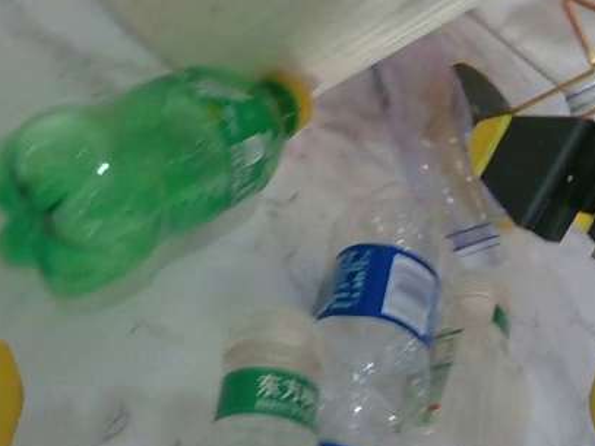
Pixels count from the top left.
Compared with the spot at pixel (246, 395), the spot at pixel (551, 157) is farther from the lens by 51 mm.
The distance separating the spot at pixel (550, 48) and the spot at pixel (331, 176) is roughly 516 mm.
The scene depth at the spot at pixel (331, 176) is 350 mm.
In the comparison between the spot at pixel (312, 246) and the spot at pixel (274, 27), the closer to the camera is the spot at pixel (274, 27).
In camera coordinates, the spot at pixel (157, 67) has a depth of 283 mm.
